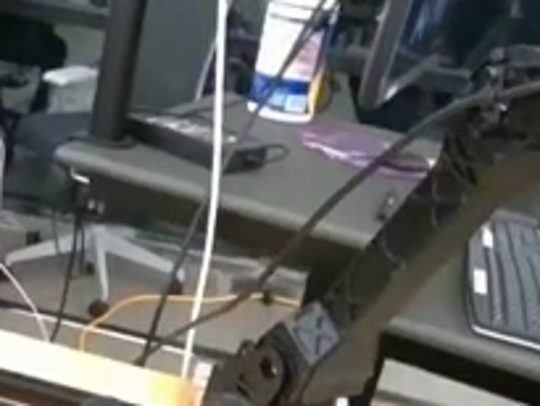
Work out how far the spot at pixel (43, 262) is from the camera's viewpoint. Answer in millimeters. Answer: Approximately 2888mm.
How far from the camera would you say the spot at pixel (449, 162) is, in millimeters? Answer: Approximately 565mm.
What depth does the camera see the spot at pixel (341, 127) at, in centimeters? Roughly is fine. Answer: Approximately 146cm.
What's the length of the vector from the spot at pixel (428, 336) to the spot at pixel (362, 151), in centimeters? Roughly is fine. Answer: Approximately 42cm.
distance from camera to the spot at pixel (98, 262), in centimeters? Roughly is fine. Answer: Approximately 290cm.
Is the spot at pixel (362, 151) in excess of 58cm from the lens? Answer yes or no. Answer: Yes.
